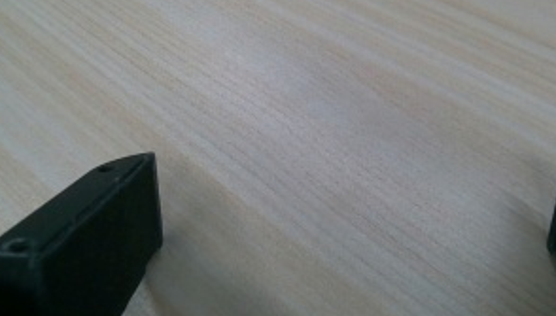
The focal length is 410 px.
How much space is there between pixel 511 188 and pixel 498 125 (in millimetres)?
18

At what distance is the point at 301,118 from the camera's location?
0.113 metres

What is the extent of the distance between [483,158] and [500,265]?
0.028m

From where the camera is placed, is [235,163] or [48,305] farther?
[235,163]

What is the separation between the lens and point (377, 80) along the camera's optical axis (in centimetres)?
11.6

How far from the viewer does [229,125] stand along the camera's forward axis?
0.373 feet

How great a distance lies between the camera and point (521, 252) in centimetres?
9.4

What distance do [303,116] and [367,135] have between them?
18 millimetres

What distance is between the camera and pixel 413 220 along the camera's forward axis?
3.90 inches

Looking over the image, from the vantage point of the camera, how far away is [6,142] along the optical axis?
117 millimetres

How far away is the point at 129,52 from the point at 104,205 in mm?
76

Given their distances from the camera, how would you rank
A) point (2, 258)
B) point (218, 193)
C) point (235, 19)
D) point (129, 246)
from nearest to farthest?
point (2, 258) → point (129, 246) → point (218, 193) → point (235, 19)

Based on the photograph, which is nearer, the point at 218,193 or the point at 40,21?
the point at 218,193

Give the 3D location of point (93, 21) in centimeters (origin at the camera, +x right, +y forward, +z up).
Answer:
(-5.8, 13.3, 4.3)

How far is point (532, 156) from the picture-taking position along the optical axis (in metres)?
0.103

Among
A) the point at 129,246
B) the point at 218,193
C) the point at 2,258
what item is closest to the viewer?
the point at 2,258

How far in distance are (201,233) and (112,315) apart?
0.115 ft

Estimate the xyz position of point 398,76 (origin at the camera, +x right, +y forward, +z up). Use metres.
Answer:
(0.035, 0.116, 0.024)

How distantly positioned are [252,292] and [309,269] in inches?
0.54

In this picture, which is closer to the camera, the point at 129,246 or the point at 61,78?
the point at 129,246

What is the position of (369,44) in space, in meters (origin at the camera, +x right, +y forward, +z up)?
(0.028, 0.122, 0.035)

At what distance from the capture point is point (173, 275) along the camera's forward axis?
0.099 m

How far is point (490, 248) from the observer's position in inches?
3.73
